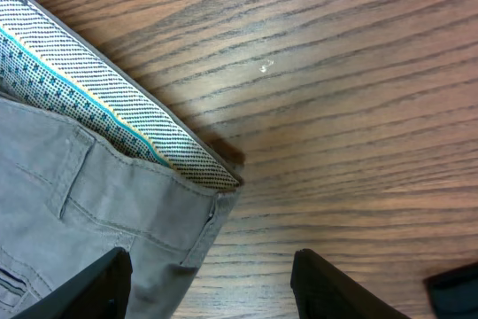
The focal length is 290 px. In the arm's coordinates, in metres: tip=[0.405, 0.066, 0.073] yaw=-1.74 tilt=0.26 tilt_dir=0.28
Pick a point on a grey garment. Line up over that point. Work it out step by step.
Grey garment: pixel (45, 199)
Where the gripper would land: (226, 193)
Error right in the picture ≈ -0.120 m
Error up in the picture ≈ -0.011 m
Picture right, in the arm's axes = (cos(yaw), sin(yaw)) = (cos(-1.74), sin(-1.74)) = (-0.168, -0.986)
Picture up, in the arm's axes = (-sin(yaw), cos(yaw)) = (0.986, -0.168)
Move = error right · picture right + error up · picture up = -0.120 · (-0.168, -0.986) + (-0.011) · (0.986, -0.168) = (0.009, 0.120) m
New position = tip + move = (0.405, 0.066) + (0.009, 0.120) = (0.414, 0.186) m
Length of the move = √(0.009² + 0.120²) = 0.120 m
Lined up before the move (within 0.02 m)? 0.120 ≥ 0.02, so no
